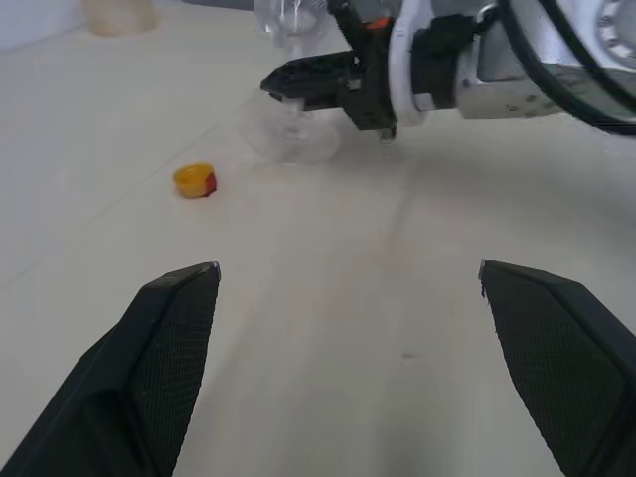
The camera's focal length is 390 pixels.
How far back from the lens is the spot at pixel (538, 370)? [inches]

Maybe 3.0 inches.

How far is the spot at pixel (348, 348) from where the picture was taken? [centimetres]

I'd estimate 19.2 centimetres.

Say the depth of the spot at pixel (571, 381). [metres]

It's roughly 0.067 metres from the lens.

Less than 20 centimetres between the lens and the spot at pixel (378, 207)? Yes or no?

no

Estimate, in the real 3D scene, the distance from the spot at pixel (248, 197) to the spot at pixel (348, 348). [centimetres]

My estimate is 13.6 centimetres.

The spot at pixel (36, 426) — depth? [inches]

2.1 inches or so.

